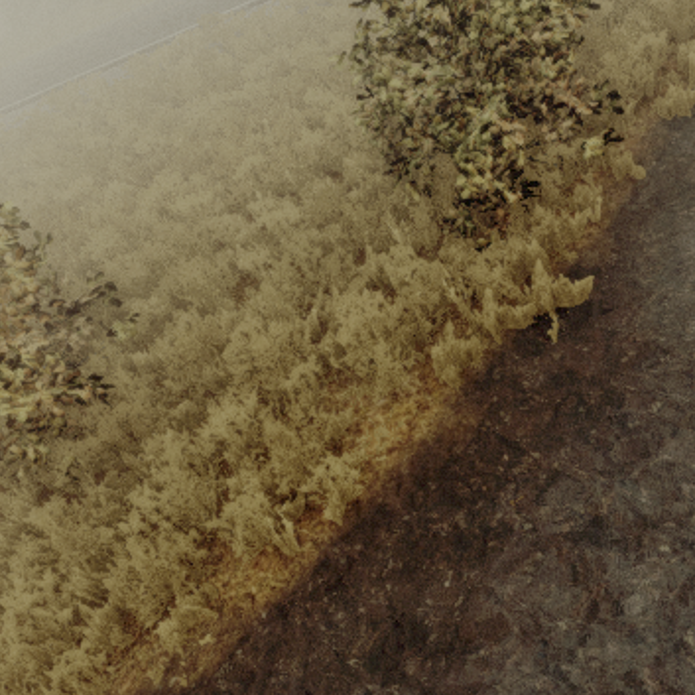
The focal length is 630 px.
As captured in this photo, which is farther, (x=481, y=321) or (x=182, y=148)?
(x=182, y=148)

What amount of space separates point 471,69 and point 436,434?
3.07 metres

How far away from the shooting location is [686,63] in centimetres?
675

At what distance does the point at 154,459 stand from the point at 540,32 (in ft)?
16.3

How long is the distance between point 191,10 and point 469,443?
60.0 ft

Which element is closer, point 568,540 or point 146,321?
point 568,540

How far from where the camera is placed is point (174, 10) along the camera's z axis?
62.8 ft

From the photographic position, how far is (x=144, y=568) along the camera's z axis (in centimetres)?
471

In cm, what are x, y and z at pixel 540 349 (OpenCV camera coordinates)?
(154, -1, 498)

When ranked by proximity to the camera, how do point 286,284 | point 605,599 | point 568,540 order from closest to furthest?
1. point 605,599
2. point 568,540
3. point 286,284

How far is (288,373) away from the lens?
5.51 metres

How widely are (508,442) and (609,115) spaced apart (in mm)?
4089

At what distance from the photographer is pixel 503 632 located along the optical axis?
3757mm

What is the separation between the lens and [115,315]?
7594 millimetres

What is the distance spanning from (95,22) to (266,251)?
23.3m

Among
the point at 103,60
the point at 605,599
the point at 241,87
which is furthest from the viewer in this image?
the point at 103,60

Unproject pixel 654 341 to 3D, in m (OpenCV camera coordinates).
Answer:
(2.30, -0.06, 4.63)

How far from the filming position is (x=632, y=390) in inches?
174

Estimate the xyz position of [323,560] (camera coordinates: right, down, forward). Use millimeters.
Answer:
(-151, 1424, 4500)

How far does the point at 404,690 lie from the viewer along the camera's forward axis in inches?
149

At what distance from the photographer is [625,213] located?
18.6ft

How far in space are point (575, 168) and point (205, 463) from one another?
4.63 meters

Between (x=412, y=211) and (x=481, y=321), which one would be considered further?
(x=412, y=211)
